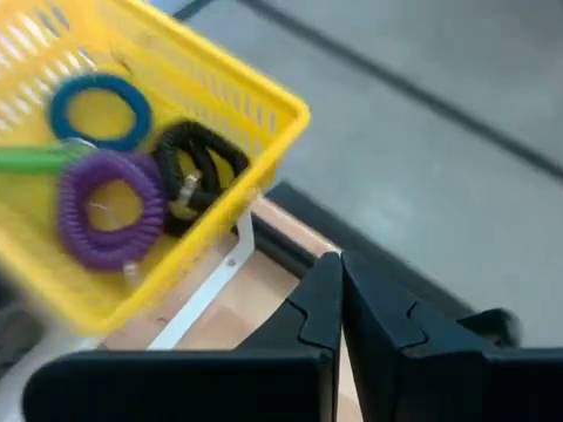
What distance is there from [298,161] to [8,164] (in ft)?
4.081

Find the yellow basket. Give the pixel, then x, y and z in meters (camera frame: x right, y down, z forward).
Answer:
(236, 95), at (-0.021, -0.055, 0.184)

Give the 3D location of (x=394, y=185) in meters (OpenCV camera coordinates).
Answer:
(0.418, -0.093, 1.380)

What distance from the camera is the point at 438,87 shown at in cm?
159.5

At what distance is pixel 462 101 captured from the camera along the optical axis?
156.7 cm

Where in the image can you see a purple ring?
(112, 204)

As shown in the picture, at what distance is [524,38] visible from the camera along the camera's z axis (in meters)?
1.744

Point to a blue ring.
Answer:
(101, 110)

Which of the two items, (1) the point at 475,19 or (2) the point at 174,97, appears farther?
(1) the point at 475,19

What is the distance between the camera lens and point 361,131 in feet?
4.845

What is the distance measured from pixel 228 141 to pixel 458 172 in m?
1.406

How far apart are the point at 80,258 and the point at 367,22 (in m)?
1.881

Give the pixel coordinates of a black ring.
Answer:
(197, 172)

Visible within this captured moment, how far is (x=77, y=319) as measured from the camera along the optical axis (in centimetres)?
12.8

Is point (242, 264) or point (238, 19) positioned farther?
point (238, 19)

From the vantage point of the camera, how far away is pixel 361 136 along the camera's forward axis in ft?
4.818

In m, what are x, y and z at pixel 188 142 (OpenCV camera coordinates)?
(-0.047, -0.035, 0.200)

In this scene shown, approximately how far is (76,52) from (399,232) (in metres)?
1.208

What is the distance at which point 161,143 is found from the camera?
7.67 inches

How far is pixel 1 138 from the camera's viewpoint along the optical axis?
8.32 inches

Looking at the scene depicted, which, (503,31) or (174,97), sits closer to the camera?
(174,97)
